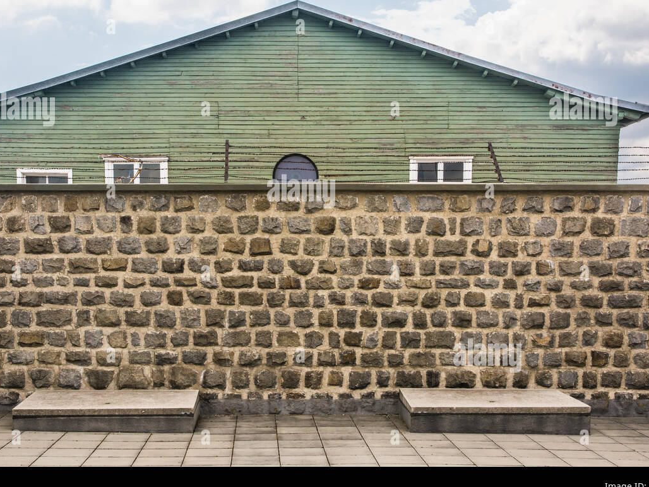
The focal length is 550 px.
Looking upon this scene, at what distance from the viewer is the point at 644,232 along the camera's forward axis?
19.7 feet

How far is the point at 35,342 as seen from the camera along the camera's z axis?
5.59m

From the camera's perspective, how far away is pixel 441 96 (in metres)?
11.3

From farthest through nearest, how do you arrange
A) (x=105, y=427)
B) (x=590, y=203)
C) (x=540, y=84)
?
(x=540, y=84) > (x=590, y=203) > (x=105, y=427)

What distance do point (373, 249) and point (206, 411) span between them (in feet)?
8.03

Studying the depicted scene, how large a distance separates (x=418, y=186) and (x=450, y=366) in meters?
1.95

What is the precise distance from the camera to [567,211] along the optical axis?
592 cm

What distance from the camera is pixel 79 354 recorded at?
5.63 metres

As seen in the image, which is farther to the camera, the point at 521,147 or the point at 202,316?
the point at 521,147

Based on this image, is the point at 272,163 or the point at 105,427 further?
the point at 272,163

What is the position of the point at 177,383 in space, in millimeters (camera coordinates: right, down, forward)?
(-1547, 1461, 5719)

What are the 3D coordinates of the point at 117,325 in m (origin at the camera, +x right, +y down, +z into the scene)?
(-2.17, 0.86, 5.66)

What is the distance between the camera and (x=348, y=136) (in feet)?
36.3

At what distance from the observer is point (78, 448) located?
460 centimetres

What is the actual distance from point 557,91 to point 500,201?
647 cm

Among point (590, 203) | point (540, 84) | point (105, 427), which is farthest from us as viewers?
point (540, 84)

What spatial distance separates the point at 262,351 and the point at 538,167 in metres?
7.74

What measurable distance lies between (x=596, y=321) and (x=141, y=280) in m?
4.86

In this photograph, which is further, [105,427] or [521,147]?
[521,147]

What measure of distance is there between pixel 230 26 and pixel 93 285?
7233 mm

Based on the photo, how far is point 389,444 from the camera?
495 cm

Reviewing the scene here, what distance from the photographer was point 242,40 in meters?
11.2

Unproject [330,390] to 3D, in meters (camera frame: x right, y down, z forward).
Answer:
(0.06, 1.54, 5.84)
